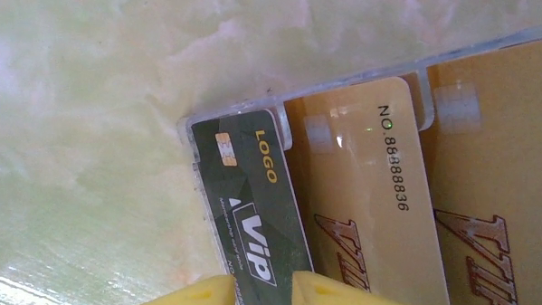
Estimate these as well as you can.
**Question:** Suppose someone exchanges the positions of the gold credit card at [356, 159] and the black credit card at [241, 166]; where would the gold credit card at [356, 159] sit relative to the black credit card at [241, 166] in the photo, right or left?
A. right B. left
**Answer:** B.

**Question:** The gripper is over the black credit card at [241, 166] and must go to the gold credit card at [356, 159]. Which way across the image should it move, right or left?
A. right B. left
**Answer:** A.

